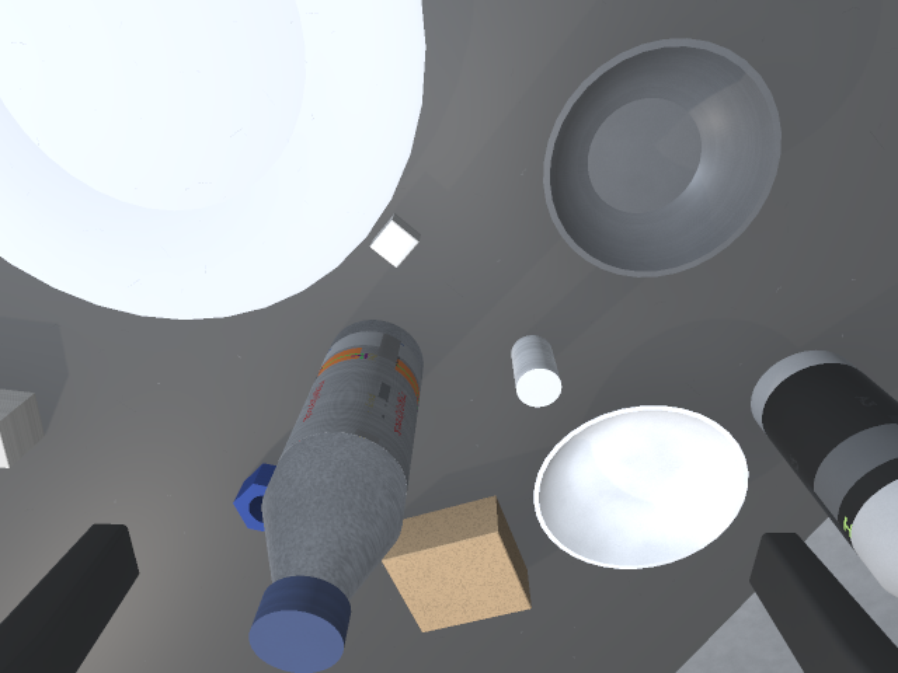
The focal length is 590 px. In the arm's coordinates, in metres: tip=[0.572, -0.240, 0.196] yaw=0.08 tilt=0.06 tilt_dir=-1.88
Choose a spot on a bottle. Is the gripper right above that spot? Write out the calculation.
Bottle: at (337, 494)
Spot straight below the gripper: (459, 213)
Offset right in the image ≈ -0.042 m
Offset up in the image ≈ -0.068 m
Image right, in the arm's axes = (cos(yaw), sin(yaw)) = (cos(0.08), sin(0.08)) = (0.997, 0.080)
Image up, in the arm's axes = (-sin(yaw), cos(yaw)) = (-0.080, 0.997)
Move = offset right · image right + offset up · image up = -0.042 · (0.997, 0.080) + (-0.068) · (-0.080, 0.997) = (-0.036, -0.071) m
Goal = tip + move = (0.572, -0.240) + (-0.036, -0.071) = (0.536, -0.311) m
Length of the move = √((-0.036)² + (-0.071)²) = 0.080 m
Lined up (within 0.02 m)? 0.080 ≥ 0.02, so no
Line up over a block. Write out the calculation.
Block: at (396, 240)
Spot straight below the gripper: (459, 213)
Offset right in the image ≈ -0.032 m
Offset up in the image ≈ -0.010 m
Image right, in the arm's axes = (cos(yaw), sin(yaw)) = (cos(0.08), sin(0.08)) = (0.997, 0.080)
Image up, in the arm's axes = (-sin(yaw), cos(yaw)) = (-0.080, 0.997)
Move = offset right · image right + offset up · image up = -0.032 · (0.997, 0.080) + (-0.010) · (-0.080, 0.997) = (-0.031, -0.013) m
Goal = tip + move = (0.572, -0.240) + (-0.031, -0.013) = (0.541, -0.253) m
Length of the move = √((-0.031)² + (-0.013)²) = 0.034 m
Lined up before moving (within 0.02 m)? 0.034 ≥ 0.02, so no
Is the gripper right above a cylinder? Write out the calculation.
Cylinder: at (535, 372)
Spot straight below the gripper: (459, 213)
Offset right in the image ≈ 0.040 m
Offset up in the image ≈ -0.072 m
Image right, in the arm's axes = (cos(yaw), sin(yaw)) = (cos(0.08), sin(0.08)) = (0.997, 0.080)
Image up, in the arm's axes = (-sin(yaw), cos(yaw)) = (-0.080, 0.997)
Move = offset right · image right + offset up · image up = 0.040 · (0.997, 0.080) + (-0.072) · (-0.080, 0.997) = (0.046, -0.069) m
Goal = tip + move = (0.572, -0.240) + (0.046, -0.069) = (0.618, -0.309) m
Length of the move = √(0.046² + (-0.069)²) = 0.083 m
Lined up (within 0.02 m)? 0.083 ≥ 0.02, so no
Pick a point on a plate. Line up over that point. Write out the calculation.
Plate: at (201, 143)
Spot straight below the gripper: (459, 213)
Offset right in the image ≈ -0.128 m
Offset up in the image ≈ 0.033 m
Image right, in the arm's axes = (cos(yaw), sin(yaw)) = (cos(0.08), sin(0.08)) = (0.997, 0.080)
Image up, in the arm's axes = (-sin(yaw), cos(yaw)) = (-0.080, 0.997)
Move = offset right · image right + offset up · image up = -0.128 · (0.997, 0.080) + 0.033 · (-0.080, 0.997) = (-0.130, 0.023) m
Goal = tip + move = (0.572, -0.240) + (-0.130, 0.023) = (0.442, -0.217) m
Length of the move = √((-0.130)² + 0.023²) = 0.132 m
Lined up before moving (within 0.02 m)? 0.132 ≥ 0.02, so no
